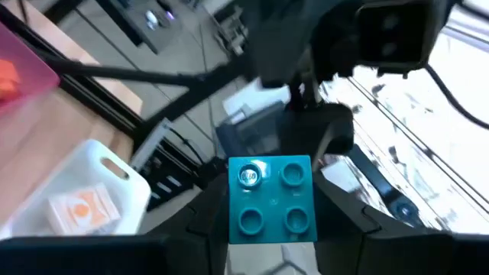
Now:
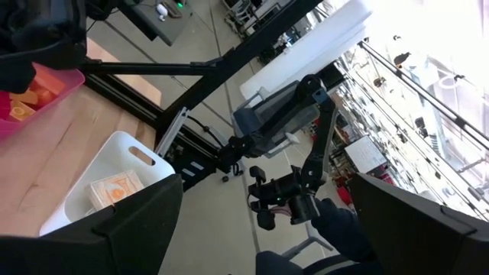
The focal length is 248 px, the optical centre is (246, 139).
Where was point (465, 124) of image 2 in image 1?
[433, 155]
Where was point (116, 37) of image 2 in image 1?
[100, 40]
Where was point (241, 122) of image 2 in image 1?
[222, 138]
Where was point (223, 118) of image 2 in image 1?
[204, 131]
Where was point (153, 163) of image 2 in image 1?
[126, 176]
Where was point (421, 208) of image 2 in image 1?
on the gripper
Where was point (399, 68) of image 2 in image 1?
[376, 97]
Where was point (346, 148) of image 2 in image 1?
[322, 169]
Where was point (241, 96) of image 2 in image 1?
[224, 111]
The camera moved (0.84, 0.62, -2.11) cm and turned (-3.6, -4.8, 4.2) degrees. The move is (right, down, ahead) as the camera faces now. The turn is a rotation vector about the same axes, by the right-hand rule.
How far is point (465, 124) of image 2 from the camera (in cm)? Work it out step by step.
In image 1: (433, 155)
Lens distortion: small
Corrected for the turn = (433, 155) rotated by (3.6, 4.8, -4.2) degrees = (468, 124)
Shift in x = 468 - 465 = 3 px, too small to triangulate
Depth by eye ≈ 336.1 cm
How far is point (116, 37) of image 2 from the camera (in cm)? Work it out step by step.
In image 1: (100, 40)
Lens distortion: small
Corrected for the turn = (100, 40) rotated by (3.6, 4.8, -4.2) degrees = (116, 37)
Shift in x = 116 - 116 = 0 px, too small to triangulate
Depth by eye ≈ 226.8 cm
